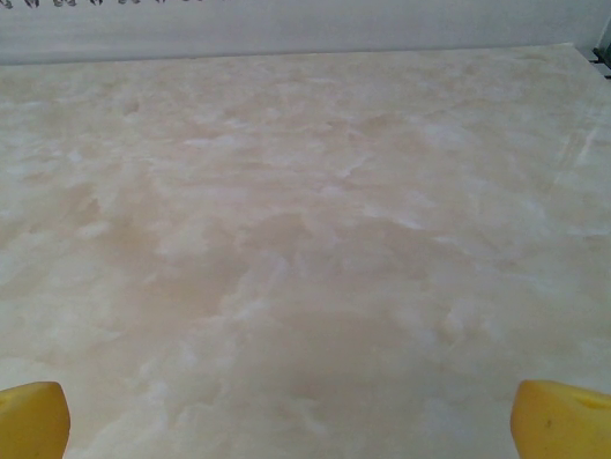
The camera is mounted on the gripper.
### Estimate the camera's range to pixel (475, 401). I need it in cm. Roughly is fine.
18 cm.

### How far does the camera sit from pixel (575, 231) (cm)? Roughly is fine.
I'd estimate 25 cm.

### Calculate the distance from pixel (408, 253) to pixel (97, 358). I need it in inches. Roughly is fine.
Best guess: 6 in.

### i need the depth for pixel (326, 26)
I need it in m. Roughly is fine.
That's 0.42 m.

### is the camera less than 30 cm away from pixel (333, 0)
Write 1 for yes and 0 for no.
0

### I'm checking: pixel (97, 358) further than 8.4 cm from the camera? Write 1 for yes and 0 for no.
1

